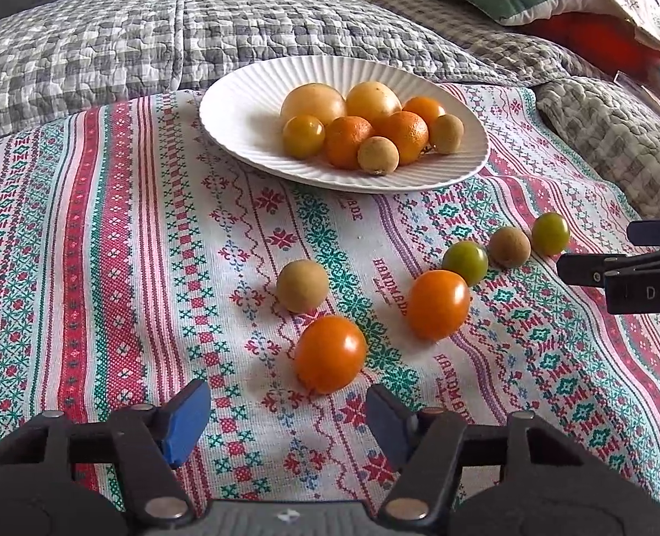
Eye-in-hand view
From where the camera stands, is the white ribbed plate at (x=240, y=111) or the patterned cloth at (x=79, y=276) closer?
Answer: The patterned cloth
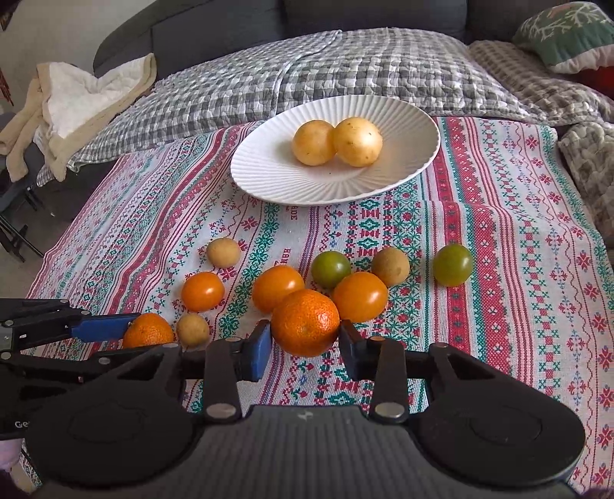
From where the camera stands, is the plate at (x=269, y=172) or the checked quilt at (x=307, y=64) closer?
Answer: The plate
